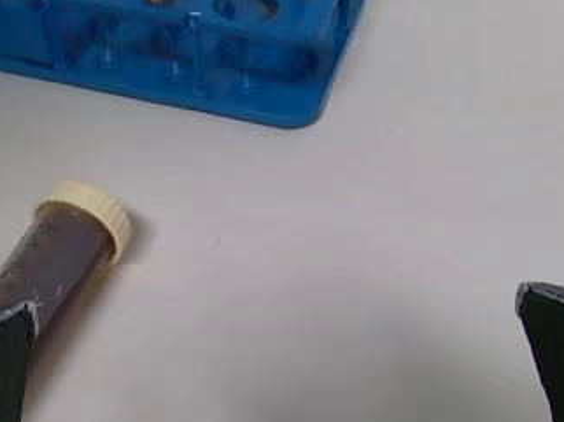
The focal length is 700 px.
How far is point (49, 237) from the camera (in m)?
0.233
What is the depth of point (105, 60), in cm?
32.1
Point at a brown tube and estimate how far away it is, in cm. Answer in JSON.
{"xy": [48, 260], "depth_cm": 22.7}
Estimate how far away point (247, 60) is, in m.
0.319
